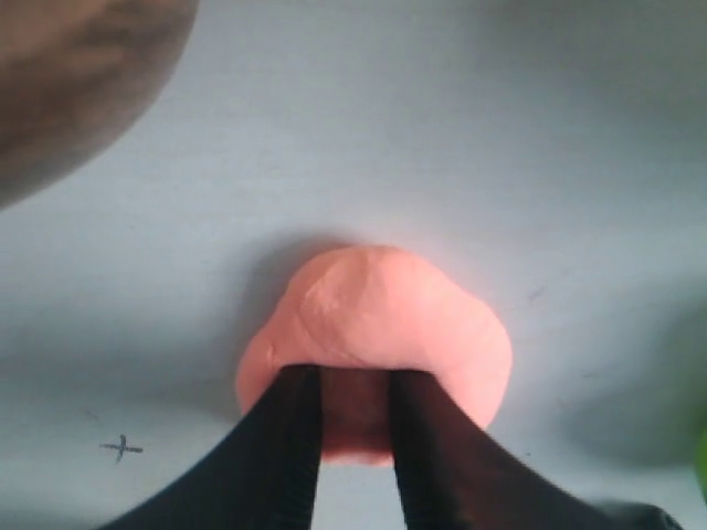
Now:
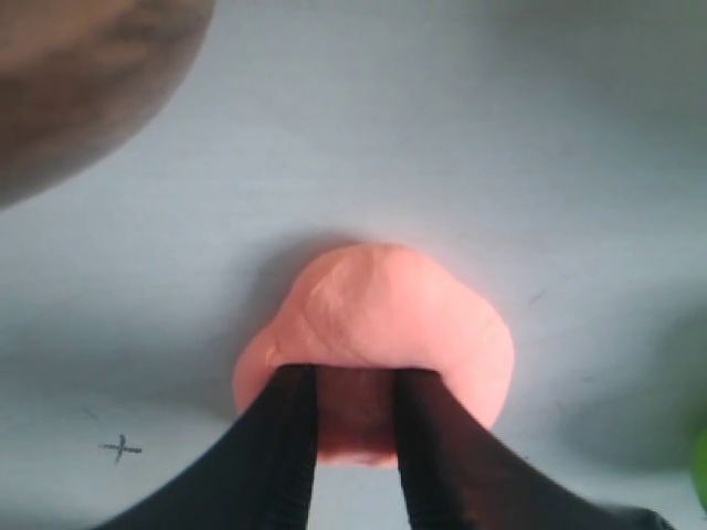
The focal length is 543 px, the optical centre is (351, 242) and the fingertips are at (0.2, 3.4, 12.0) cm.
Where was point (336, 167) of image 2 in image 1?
[327, 162]
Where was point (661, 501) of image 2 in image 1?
[665, 498]
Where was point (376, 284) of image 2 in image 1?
[371, 287]
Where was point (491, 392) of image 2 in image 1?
[487, 393]
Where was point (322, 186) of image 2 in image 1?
[313, 182]
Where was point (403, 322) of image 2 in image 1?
[399, 326]
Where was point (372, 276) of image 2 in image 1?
[367, 280]
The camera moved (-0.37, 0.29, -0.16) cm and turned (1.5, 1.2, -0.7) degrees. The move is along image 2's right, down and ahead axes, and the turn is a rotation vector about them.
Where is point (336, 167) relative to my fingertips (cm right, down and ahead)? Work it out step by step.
In image 1: (327, 162)
Lens distortion: small
With the camera's turn undone = (327, 162) rotated by (-1.5, -1.2, 0.7) degrees = (317, 176)
Shift in x = 317 - 336 = -19 px
Pixels from centre = 317 - 351 = -34 px
Depth = (focal length * move right - pixels from centre * move ahead) / shift = (543 * (-0.37) - (-34) * (-0.16)) / (-19) = (-200.91 - 5.44) / (-19) = -206.35 / (-19) = 10.9 cm
Right of the camera = (x - centre x) * depth / focal length = (336 - 351) * 10.9 / 543 = -0.3 cm
Down from the camera = (y - centre y) * depth / focal length = (167 - 242) * 10.9 / 543 = -1.5 cm
Offset = (right, down, depth) - fingertips = (-0.3, -1.5, 10.9) - (0.2, 3.4, 12.0) = (-0.5, -4.9, -1.1) cm
Between the fingers? no
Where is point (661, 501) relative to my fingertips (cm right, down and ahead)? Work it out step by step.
In image 1: (665, 498)
Lens distortion: small
With the camera's turn undone = (665, 498) rotated by (-1.5, -1.2, 0.7) degrees = (651, 516)
Shift in y = 516 - 501 = 15 px
Pixels from centre = 516 - 242 = 274 px
Depth = (focal length * move down - pixels from centre * move ahead) / shift = (543 * 0.29 - 274 * (-0.16)) / 15 = (157.47 - (-43.84)) / 15 = 201.31 / 15 = 13.4 cm
Right of the camera = (x - centre x) * depth / focal length = (661 - 351) * 13.4 / 543 = 7.7 cm
Down from the camera = (y - centre y) * depth / focal length = (501 - 242) * 13.4 / 543 = 6.4 cm
Offset = (right, down, depth) - fingertips = (7.7, 6.4, 13.4) - (0.2, 3.4, 12.0) = (7.5, 3.0, 1.4) cm
Between the fingers? no
